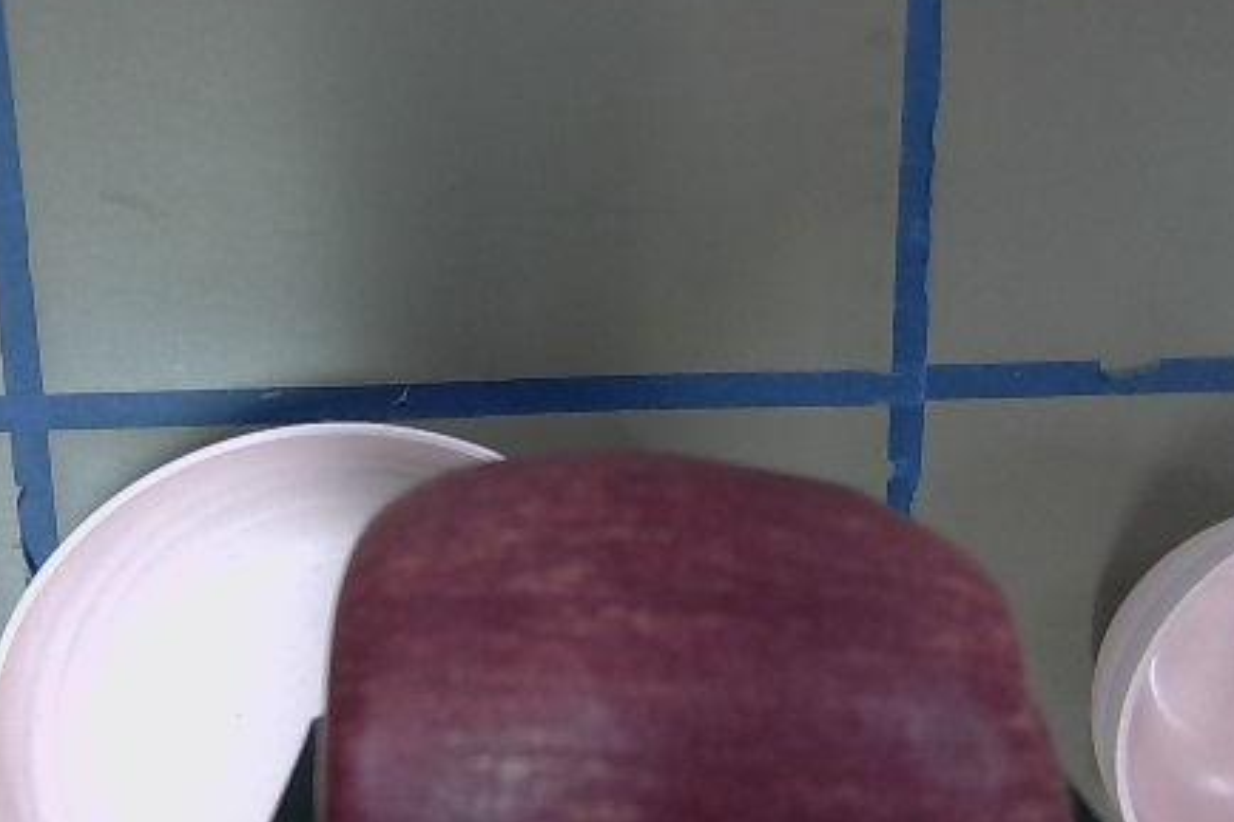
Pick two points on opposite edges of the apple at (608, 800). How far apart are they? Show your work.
Real size ≈ 6.8 cm
Endpoints: (322, 800), (1067, 800)
Apparent size = 1067 − 322 = 745 px
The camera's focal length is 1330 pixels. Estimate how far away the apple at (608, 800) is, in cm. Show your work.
Depth = focal length × real size / apparent size = 1330 × 6.8 / 745 = 12.1 cm
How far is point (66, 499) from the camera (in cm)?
36.8
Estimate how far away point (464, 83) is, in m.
0.348
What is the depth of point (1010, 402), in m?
0.375
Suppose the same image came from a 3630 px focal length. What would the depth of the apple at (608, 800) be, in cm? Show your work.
Depth = focal length × real size / apparent size = 3630 × 6.8 / 745 = 33.1 cm
